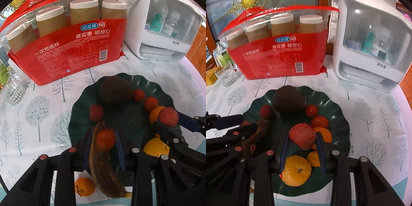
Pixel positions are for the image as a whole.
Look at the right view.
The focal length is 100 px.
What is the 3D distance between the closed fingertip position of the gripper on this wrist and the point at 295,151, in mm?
69

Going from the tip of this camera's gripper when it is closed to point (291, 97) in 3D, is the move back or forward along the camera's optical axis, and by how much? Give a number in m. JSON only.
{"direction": "forward", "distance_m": 0.058}

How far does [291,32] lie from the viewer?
180 millimetres

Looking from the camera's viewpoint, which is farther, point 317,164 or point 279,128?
point 279,128

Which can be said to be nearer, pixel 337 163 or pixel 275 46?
pixel 337 163

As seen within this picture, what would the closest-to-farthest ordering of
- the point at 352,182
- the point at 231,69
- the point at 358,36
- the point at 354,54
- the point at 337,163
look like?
1. the point at 337,163
2. the point at 352,182
3. the point at 354,54
4. the point at 358,36
5. the point at 231,69

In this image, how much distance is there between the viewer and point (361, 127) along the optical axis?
8.14 inches

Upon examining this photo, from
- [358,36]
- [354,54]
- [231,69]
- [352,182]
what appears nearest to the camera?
[352,182]

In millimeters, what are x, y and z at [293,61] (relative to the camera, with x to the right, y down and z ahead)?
(-41, -115, 250)

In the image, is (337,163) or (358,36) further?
(358,36)

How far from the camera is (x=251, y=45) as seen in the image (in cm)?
18.1

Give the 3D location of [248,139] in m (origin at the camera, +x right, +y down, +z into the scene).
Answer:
(-0.112, 0.067, 0.146)

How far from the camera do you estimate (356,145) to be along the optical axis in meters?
0.182

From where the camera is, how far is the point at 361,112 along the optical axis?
23.0 cm

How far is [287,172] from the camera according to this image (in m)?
0.109

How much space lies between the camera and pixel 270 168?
0.059 meters

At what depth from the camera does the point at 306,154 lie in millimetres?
167

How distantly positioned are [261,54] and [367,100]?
12.89 inches

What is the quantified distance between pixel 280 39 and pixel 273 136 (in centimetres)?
22.2

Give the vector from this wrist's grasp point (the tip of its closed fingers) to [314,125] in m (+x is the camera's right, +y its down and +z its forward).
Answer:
(0.019, -0.002, 0.056)

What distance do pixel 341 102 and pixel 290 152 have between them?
17.3 centimetres

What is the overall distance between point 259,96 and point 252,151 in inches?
6.48

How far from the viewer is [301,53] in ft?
0.745

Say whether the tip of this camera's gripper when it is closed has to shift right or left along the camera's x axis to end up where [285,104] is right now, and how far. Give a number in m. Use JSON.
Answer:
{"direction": "left", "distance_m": 0.038}

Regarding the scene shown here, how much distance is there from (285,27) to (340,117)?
23.6cm

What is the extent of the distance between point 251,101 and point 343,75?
0.959 feet

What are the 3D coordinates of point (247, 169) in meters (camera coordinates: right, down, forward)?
(-0.050, 0.054, 0.054)
